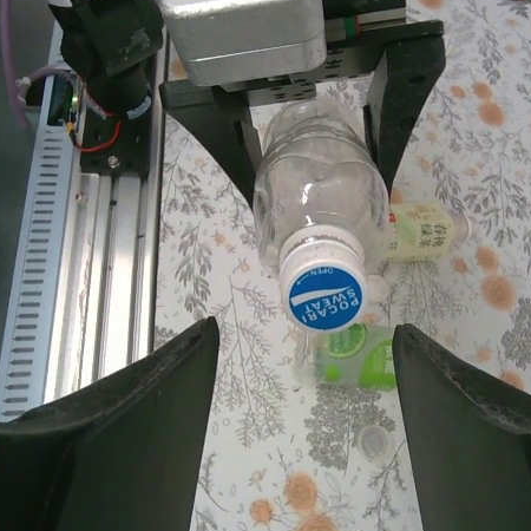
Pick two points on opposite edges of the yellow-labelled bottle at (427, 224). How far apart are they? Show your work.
True size: about 6.6 cm
Opposite edges: (427, 200), (427, 260)
Apparent size = 260 - 200 = 60 px
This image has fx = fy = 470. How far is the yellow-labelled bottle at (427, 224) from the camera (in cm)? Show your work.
Depth = focal length * true size / apparent size = 470 * 6.6 / 60 = 51.7 cm
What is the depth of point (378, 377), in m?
0.420
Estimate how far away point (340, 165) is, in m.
0.189
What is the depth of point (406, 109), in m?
0.201
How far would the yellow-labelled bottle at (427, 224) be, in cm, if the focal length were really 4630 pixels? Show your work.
Depth = focal length * true size / apparent size = 4630 * 6.6 / 60 = 509.3 cm
